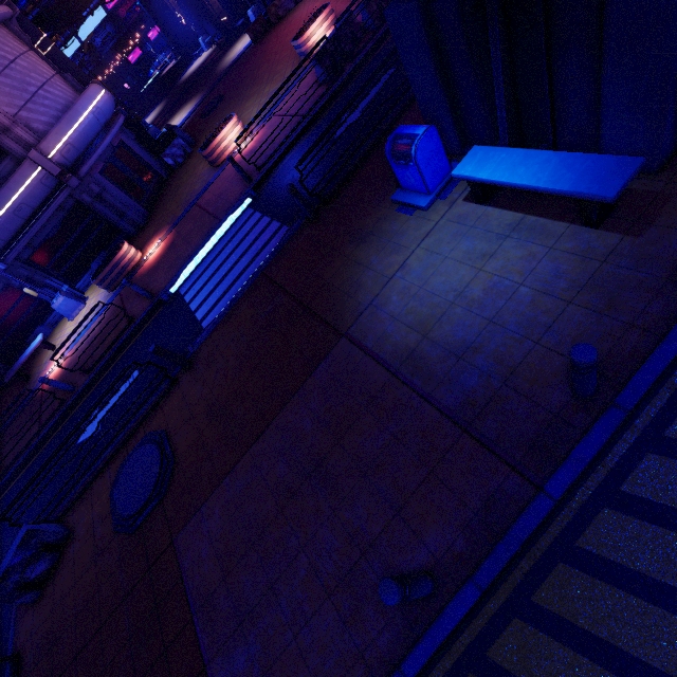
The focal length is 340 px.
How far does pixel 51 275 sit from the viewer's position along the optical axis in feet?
54.0

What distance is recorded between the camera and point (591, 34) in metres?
4.03

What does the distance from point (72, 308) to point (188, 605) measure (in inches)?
622

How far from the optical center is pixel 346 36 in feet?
41.3

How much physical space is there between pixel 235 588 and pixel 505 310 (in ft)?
19.2

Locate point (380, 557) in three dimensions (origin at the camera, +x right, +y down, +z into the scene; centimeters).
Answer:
(53, 279, 430)

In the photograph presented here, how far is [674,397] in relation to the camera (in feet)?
12.0

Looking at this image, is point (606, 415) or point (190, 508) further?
point (190, 508)

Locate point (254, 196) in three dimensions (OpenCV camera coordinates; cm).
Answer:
(-295, -500, 1189)

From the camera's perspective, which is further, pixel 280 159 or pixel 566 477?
pixel 280 159

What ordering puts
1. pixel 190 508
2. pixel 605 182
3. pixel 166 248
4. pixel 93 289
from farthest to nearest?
1. pixel 93 289
2. pixel 166 248
3. pixel 190 508
4. pixel 605 182

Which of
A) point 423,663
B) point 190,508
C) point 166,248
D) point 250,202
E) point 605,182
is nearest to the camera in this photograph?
point 423,663

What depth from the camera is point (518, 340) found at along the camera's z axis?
15.2 ft

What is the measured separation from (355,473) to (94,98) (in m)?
19.4

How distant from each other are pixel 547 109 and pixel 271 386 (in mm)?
6499

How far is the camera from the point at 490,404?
445 cm

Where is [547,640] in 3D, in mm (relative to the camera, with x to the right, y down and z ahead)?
(2063, 2982, 3342)

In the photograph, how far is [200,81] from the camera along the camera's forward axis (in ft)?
92.4

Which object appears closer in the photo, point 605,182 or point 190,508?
point 605,182

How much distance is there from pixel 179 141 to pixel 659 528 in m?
23.2

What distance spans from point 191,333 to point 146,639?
6.80m

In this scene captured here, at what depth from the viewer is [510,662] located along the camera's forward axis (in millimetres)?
3408

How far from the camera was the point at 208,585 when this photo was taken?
5.47 m
